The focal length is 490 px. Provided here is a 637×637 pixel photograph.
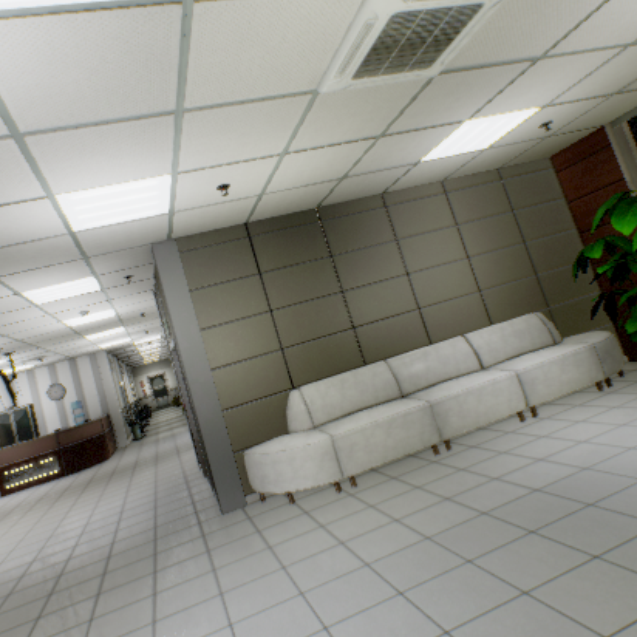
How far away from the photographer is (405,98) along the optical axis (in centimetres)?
405

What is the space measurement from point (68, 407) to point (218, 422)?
12.6 meters

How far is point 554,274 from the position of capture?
302 inches

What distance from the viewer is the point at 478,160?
676 centimetres

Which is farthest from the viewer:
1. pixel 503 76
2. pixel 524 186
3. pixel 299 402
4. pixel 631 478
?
pixel 524 186

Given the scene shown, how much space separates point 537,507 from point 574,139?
18.5 ft

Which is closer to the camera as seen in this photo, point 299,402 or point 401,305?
point 299,402

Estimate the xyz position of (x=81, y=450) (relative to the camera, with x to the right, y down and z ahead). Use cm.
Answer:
(-645, 354, 1308)

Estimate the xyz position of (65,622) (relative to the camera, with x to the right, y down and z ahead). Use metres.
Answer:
(-2.05, 2.44, 3.98)

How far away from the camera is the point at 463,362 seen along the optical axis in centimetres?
670

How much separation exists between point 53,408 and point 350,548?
1496 cm

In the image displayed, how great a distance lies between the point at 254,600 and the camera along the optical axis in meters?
3.54

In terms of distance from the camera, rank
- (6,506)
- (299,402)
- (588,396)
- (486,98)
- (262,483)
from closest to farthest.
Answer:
(486,98) < (262,483) < (299,402) < (588,396) < (6,506)

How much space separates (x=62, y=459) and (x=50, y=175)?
1159 centimetres

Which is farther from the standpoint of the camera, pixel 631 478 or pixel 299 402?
pixel 299 402

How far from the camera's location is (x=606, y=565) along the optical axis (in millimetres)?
2933

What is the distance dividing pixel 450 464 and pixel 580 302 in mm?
3901

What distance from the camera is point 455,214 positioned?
7.27m

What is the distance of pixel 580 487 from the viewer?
398 centimetres

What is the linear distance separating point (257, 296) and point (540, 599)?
4.29 meters

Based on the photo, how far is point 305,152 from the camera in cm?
452

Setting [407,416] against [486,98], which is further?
[407,416]

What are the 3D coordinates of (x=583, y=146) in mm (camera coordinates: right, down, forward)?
(3794, -2524, 7393)
